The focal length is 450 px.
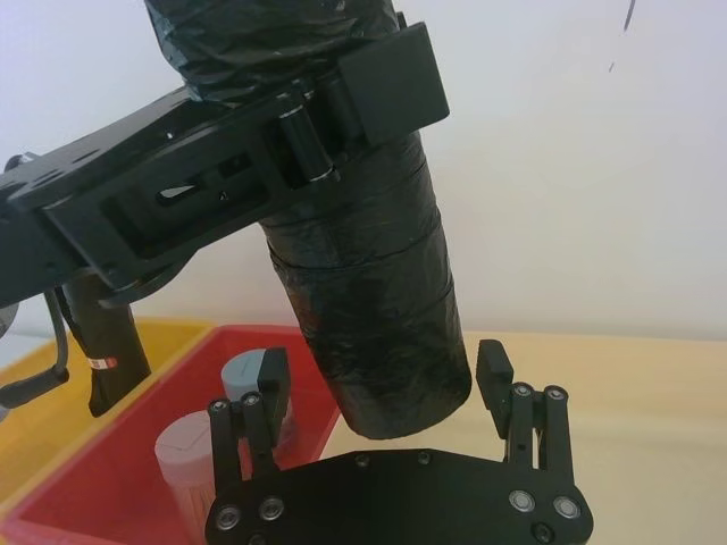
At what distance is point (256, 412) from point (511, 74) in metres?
0.286

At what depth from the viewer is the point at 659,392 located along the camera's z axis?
356 mm

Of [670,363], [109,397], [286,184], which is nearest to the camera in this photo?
[286,184]

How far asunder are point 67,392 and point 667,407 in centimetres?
56.7

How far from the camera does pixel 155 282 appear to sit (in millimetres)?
89

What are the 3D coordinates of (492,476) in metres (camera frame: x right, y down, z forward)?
(0.031, 0.049, 0.107)

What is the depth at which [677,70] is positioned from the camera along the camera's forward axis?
0.914 feet

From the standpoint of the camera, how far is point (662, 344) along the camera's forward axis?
13.58 inches

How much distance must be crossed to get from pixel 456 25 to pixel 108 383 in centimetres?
42.1

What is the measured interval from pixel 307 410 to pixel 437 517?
0.336 meters

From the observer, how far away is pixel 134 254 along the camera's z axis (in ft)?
0.273

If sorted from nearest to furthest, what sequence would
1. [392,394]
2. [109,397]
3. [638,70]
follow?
[392,394] < [638,70] < [109,397]

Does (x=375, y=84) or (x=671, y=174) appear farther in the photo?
(x=671, y=174)

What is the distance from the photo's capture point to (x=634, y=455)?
13.28 inches

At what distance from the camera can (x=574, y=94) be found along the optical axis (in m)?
0.305

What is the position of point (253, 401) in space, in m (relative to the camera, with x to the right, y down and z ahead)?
(-0.037, 0.042, 0.146)

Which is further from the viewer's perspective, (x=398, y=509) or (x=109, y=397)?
(x=109, y=397)

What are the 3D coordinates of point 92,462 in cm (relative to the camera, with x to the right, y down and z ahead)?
(-19.0, 13.3, 30.7)

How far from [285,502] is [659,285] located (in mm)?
347

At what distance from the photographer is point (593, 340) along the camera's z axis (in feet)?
1.170

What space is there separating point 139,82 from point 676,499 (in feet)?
1.825

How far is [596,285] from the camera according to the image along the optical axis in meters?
0.362

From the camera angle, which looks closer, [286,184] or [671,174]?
[286,184]
